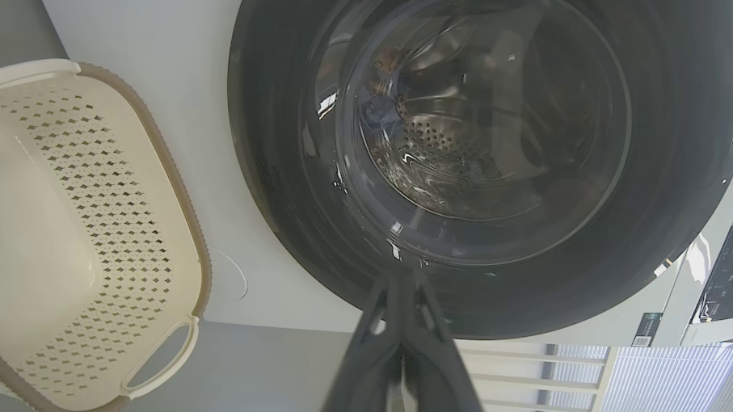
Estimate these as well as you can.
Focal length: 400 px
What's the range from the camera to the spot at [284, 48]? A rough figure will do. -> About 35 cm from the camera.
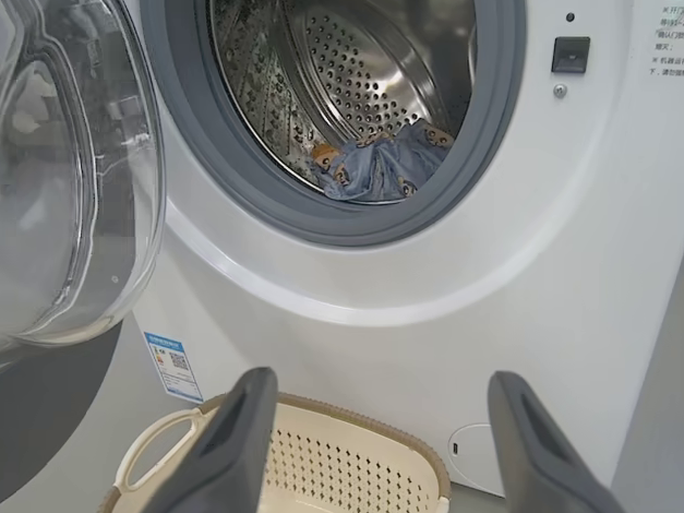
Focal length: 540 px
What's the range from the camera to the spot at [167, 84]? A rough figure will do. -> About 49 cm from the camera.
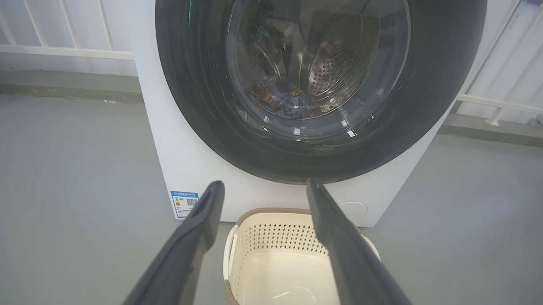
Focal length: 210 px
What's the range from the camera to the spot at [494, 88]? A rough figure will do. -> About 116 cm from the camera.
